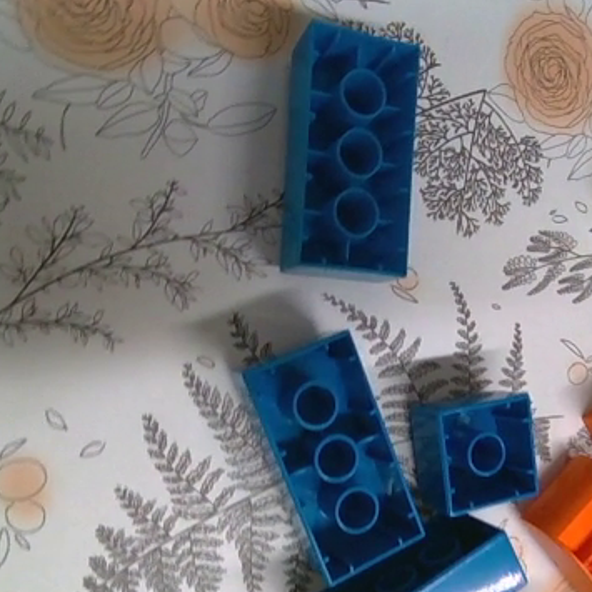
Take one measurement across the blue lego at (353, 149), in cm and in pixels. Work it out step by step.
Actual size ≈ 3.4 cm
Endpoints: (288, 146), (413, 153)
Size in pixels = √((413 − 288)² + (153 − 146)²) = 125 px
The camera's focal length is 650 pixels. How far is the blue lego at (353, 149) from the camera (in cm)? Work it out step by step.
Distance = focal length × actual size ÷ size in pixels = 650 × 3.4 ÷ 125 = 17.7 cm
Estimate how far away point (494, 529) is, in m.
0.188
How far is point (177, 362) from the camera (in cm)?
18.3
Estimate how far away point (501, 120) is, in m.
0.213
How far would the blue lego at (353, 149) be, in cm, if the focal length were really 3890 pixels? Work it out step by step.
Distance = focal length × actual size ÷ size in pixels = 3890 × 3.4 ÷ 125 = 105.8 cm
